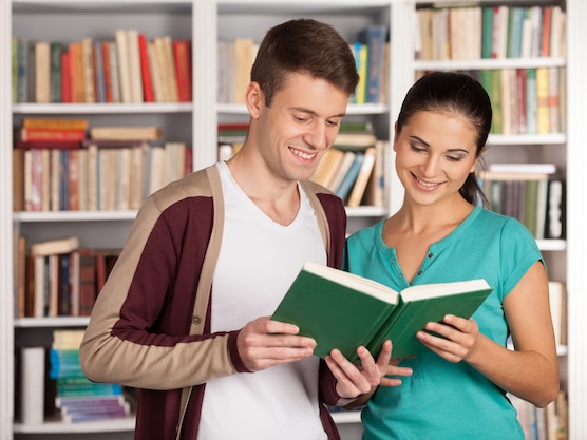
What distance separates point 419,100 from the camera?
174 cm

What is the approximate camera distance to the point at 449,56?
11.8 ft

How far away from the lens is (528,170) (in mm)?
3596

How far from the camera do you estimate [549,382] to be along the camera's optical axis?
164 centimetres

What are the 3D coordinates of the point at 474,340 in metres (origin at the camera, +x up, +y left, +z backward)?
(-0.21, -0.32, -1.49)

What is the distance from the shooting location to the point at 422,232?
69.5 inches

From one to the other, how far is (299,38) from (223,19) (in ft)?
7.44

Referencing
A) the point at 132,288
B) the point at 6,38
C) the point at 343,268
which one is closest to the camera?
the point at 132,288

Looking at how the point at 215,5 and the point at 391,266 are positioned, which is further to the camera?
the point at 215,5

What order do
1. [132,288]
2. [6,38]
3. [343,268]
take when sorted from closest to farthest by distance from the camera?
[132,288]
[343,268]
[6,38]

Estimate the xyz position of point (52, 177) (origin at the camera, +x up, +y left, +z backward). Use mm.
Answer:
(176, 1003, -3508)

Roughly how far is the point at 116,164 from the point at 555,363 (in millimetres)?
2316

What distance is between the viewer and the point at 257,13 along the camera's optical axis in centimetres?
377

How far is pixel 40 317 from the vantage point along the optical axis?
11.5 feet

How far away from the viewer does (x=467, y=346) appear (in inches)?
58.2

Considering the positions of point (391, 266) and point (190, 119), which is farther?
point (190, 119)

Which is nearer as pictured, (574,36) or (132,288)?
(132,288)

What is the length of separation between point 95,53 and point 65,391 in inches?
55.5

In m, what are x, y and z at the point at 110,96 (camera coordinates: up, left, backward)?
(0.52, 0.77, -3.53)

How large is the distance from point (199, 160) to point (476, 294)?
7.25 ft

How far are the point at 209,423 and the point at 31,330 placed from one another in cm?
241

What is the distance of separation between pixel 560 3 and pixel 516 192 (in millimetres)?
836

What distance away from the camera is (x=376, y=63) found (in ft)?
11.8
